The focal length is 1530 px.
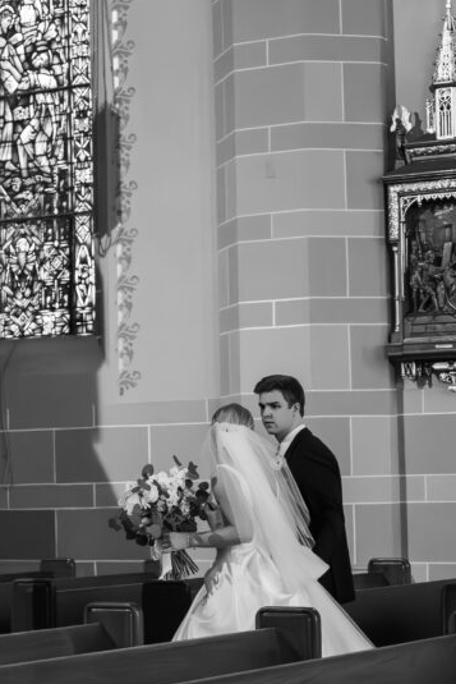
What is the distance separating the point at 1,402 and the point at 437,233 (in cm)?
325

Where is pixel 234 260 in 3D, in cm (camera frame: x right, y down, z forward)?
(4, -48, 907)

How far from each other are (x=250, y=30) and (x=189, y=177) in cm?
101

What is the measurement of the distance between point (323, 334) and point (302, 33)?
1.78 metres

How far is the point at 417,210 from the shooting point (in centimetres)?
884

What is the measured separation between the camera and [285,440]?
20.5 feet

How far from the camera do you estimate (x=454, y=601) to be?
16.0 feet

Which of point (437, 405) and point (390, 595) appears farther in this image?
point (437, 405)

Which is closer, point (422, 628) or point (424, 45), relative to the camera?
point (422, 628)

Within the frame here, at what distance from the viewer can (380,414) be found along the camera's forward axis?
28.9ft

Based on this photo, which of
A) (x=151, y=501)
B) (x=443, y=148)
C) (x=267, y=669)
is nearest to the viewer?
(x=267, y=669)

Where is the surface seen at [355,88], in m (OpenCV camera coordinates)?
(0.75, -1.49, 9.02)

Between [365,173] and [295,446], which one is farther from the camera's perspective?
[365,173]

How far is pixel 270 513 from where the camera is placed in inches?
221

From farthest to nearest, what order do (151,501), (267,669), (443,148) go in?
(443,148)
(151,501)
(267,669)

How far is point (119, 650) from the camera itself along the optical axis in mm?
3815

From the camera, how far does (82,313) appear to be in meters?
10.4

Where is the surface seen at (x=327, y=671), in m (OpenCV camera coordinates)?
(0.23, 0.78, 3.62)

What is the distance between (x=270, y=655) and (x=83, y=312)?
20.8ft

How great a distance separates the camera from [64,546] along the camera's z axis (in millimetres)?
9864

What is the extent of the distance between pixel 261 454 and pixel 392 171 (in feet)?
11.9

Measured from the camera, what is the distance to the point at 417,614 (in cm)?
578

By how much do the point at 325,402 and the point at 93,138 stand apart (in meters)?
2.58
